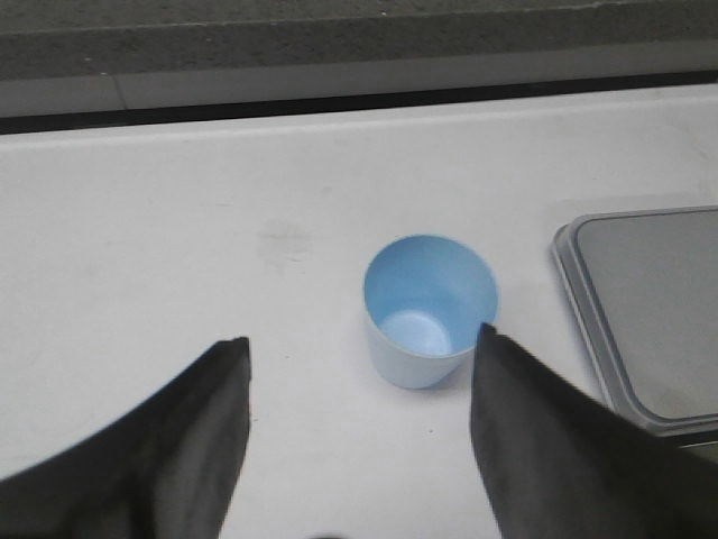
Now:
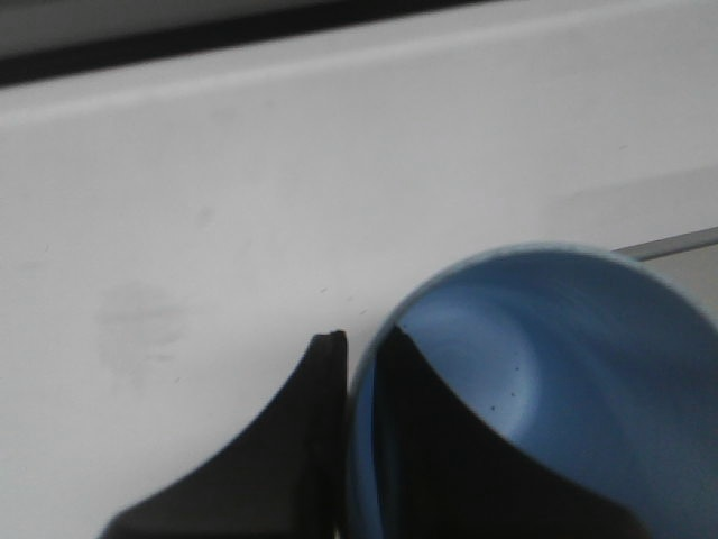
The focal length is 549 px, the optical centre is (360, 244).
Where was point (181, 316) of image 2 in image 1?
[308, 239]
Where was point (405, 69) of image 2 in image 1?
[451, 124]
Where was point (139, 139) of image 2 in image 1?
[291, 149]
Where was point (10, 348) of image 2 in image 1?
[208, 246]
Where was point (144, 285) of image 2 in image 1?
[287, 222]
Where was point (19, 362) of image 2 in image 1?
[212, 253]
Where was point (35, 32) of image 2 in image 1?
[242, 89]
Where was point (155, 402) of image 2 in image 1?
[289, 283]
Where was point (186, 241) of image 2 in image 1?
[314, 202]
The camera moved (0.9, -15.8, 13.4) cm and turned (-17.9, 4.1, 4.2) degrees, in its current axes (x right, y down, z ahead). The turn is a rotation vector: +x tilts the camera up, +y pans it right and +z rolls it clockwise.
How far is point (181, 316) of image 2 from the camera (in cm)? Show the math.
In image 1: (308, 239)
Lens distortion: small
Without the rotation = (308, 239) rotated by (17.9, -4.1, -4.2) degrees = (257, 66)
Shift in y = 66 - 316 = -250 px
Pixels from centre = 66 - 244 = -178 px
Depth = (focal length · move down - pixels from centre · move ahead) / shift = (549 · (-15.8) - (-178) · 13.4) / (-250) = (-8674.2 - (-2385.2)) / (-250) = -6289 / (-250) = 25.2 cm
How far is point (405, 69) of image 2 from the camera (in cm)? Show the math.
In image 1: (451, 124)
Lens distortion: small
Without the rotation = (451, 124) rotated by (17.9, -4.1, -4.2) degrees = (403, -80)
Shift in y = -80 - 69 = -149 px
Pixels from centre = -80 - 244 = -324 px
Depth = (focal length · move down - pixels from centre · move ahead) / shift = (549 · (-15.8) - (-324) · 13.4) / (-149) = (-8674.2 - (-4341.6)) / (-149) = -4332.6 / (-149) = 29.1 cm
